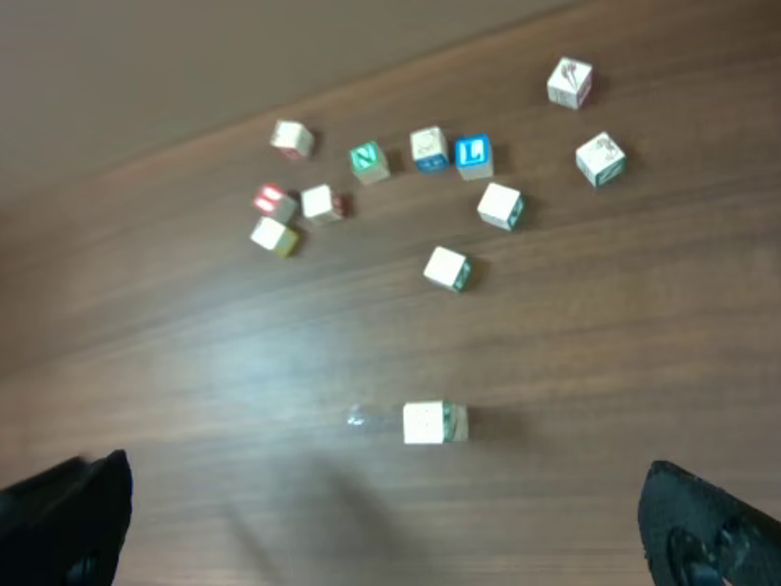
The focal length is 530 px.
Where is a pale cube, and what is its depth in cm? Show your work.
Location: (570, 83)
Opposite edges: (551, 76), (589, 89)
Span in pixels = √((589 - 551)² + (89 - 76)²) = 40 px
Actual span ≈ 3.8 cm
Distance = focal length × actual span / span in pixels = 530 × 3.8 / 40 = 50.4 cm
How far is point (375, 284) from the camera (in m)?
0.545
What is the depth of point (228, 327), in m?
0.596
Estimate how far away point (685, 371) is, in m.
0.427
